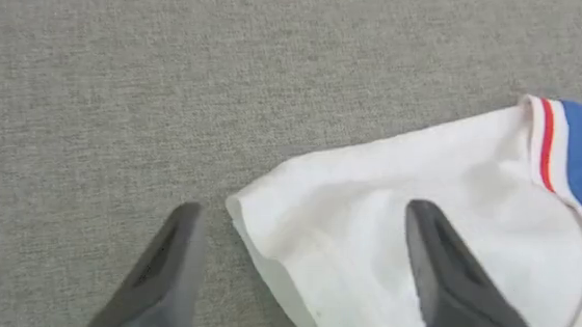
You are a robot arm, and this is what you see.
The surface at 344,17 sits 20.9 cm from the camera.
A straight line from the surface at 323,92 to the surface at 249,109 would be 3.0 cm long.
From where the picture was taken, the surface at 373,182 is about 17.4 cm away.
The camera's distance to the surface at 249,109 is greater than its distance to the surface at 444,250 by 9.5 cm.
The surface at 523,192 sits 17.1 cm from the camera.
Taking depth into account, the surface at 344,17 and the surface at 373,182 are 7.5 cm apart.
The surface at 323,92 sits 19.4 cm from the camera.
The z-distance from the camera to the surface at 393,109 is 19.7 cm.
